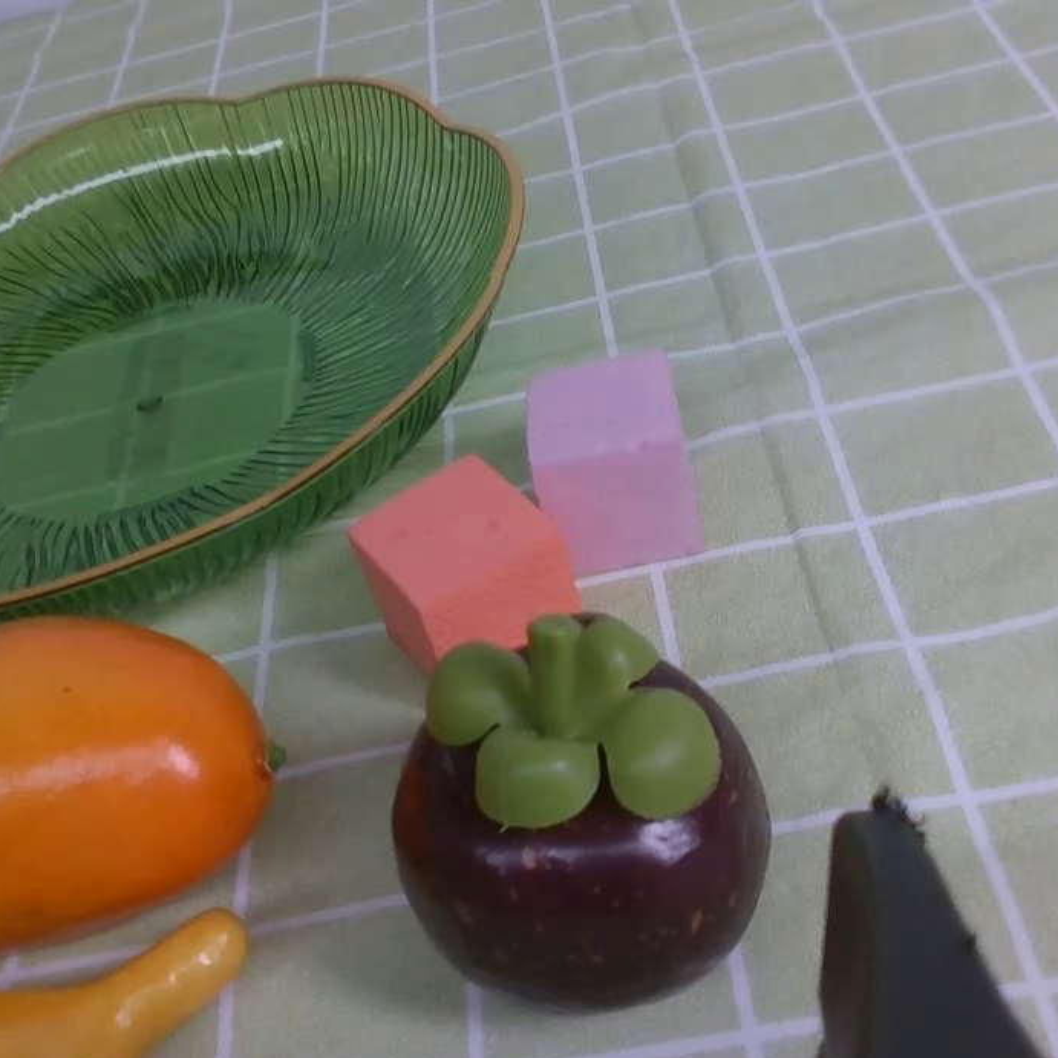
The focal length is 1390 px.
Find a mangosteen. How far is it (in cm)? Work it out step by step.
Pixel: (577, 806)
Edge pixels: (528, 1000), (642, 637)
Apparent size = sqrt((642 - 528)**2 + (1000 - 637)**2) = 380 px
True size ~ 6.2 cm
Distance from the camera = focal length * true size / apparent size = 1390 * 6.2 / 380 = 22.7 cm
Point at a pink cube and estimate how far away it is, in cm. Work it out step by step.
Pixel: (605, 426)
Edge pixels: (590, 364), (630, 565)
Apparent size = sqrt((630 - 590)**2 + (565 - 364)**2) = 205 px
True size ~ 4.8 cm
Distance from the camera = focal length * true size / apparent size = 1390 * 4.8 / 205 = 32.5 cm
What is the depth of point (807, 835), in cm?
26.4
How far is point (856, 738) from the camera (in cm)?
27.8
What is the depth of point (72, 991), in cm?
25.8
